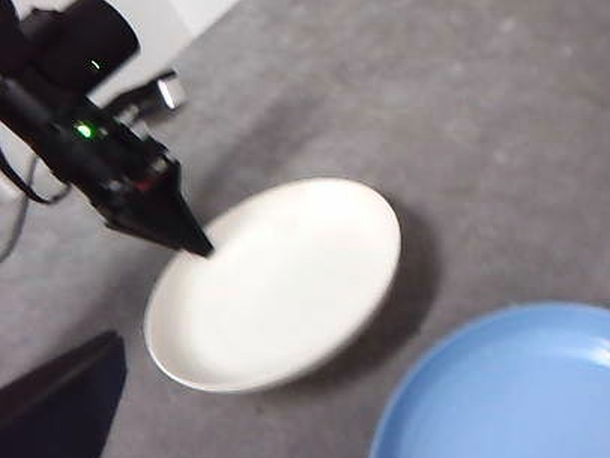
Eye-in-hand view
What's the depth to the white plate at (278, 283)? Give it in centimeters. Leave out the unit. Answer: 53
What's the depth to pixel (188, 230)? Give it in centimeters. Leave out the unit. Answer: 55
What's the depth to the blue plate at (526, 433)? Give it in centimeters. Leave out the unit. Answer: 38
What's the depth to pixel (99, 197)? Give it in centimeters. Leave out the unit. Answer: 50
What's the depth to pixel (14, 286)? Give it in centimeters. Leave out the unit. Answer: 70
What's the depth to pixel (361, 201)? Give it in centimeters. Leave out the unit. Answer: 53
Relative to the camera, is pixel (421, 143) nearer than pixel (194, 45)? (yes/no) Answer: yes
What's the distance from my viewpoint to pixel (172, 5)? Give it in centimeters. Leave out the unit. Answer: 152
